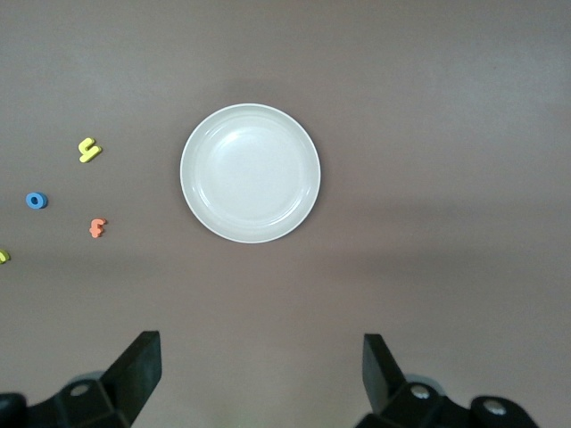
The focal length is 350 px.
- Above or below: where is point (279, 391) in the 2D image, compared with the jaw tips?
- below
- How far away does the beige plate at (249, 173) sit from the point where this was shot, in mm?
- 508 millimeters
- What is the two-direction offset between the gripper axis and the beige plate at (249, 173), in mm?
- left 42 millimeters / up 81 millimeters
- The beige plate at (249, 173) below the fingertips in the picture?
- no
